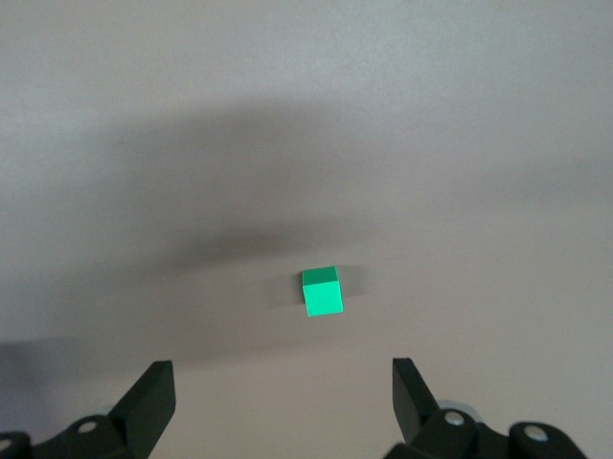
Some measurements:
Prompt: The small bright green cube seen at (321, 291) or the spot at pixel (512, 382), which one's closer?
Response: The small bright green cube seen at (321, 291).

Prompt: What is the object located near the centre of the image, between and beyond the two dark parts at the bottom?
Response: It is a small green cube.

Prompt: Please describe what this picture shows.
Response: The picture shows a small green cube resting on a plain, pale surface crossed by soft shadows, with the two black fingers of a gripper visible at the bottom edge.

Prompt: From where the camera is, is the spot at pixel (106, 269) the more distant one compared to the spot at pixel (447, 100)?
Response: Yes.

Prompt: I need to know: is the spot at pixel (217, 138) over 50 cm from the camera?
Response: No.

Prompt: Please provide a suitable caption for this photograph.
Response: A robotic gripper faces a lone green cube on a pale surface.

Prompt: Find the distance between the spot at pixel (337, 406) and the camera. I need it in centimeters.
Response: About 45.5 cm.

